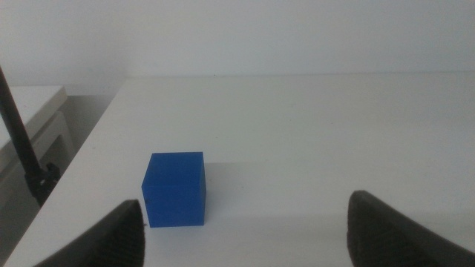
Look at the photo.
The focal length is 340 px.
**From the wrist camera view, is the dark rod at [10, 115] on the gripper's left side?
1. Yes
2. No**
1

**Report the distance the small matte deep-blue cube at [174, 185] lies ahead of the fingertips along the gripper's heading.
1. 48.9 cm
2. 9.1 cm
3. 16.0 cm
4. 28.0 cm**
3

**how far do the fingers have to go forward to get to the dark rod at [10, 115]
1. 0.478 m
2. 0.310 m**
2

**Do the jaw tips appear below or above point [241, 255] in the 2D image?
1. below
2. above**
2

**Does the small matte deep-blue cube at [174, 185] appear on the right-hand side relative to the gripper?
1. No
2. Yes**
1

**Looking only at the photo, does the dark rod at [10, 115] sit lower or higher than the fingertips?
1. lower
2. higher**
2

